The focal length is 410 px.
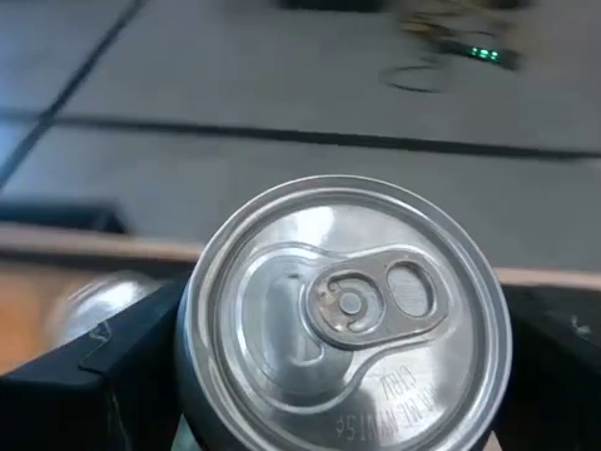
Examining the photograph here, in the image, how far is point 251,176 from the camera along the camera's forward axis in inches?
61.10

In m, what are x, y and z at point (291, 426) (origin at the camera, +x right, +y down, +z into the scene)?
(-0.002, 0.035, 0.071)

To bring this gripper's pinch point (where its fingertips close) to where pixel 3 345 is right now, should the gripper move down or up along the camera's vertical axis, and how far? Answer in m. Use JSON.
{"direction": "down", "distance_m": 0.083}

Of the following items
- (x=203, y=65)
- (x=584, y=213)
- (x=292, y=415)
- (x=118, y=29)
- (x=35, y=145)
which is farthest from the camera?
(x=118, y=29)

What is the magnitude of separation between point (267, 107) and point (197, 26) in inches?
33.19

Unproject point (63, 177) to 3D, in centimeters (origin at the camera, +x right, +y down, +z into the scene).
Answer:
(-92.8, -18.8, 156.5)

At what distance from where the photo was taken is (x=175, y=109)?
71.71 inches

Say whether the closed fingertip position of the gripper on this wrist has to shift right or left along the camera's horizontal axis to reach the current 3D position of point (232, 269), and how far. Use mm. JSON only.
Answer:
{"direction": "left", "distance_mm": 24}

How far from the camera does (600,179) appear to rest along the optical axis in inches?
60.74

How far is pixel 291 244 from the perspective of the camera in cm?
8.8

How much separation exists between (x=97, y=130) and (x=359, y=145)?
1.124 metres

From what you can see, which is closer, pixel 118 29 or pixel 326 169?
pixel 326 169

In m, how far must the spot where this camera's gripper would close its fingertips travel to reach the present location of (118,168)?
1.665

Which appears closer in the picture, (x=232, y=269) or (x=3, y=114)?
(x=232, y=269)

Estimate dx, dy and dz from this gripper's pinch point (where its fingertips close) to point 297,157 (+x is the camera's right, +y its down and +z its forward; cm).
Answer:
(-2.3, -28.9, 150.1)

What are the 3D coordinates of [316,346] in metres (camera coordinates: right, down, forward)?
(0.003, 0.022, 0.076)

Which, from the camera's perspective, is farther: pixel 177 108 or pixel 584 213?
pixel 177 108

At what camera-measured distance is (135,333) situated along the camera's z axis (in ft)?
0.229

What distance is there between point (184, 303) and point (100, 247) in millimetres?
342

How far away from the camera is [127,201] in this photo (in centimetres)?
148.8

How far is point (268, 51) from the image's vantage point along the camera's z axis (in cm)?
209.3

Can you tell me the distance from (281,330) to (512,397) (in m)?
0.047

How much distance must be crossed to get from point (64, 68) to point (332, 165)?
1.498 m

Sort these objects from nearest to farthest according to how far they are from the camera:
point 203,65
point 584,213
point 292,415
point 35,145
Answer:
point 292,415 < point 584,213 < point 35,145 < point 203,65

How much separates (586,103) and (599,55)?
1.455 ft

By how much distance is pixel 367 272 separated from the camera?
84mm

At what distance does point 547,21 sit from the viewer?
2.239m
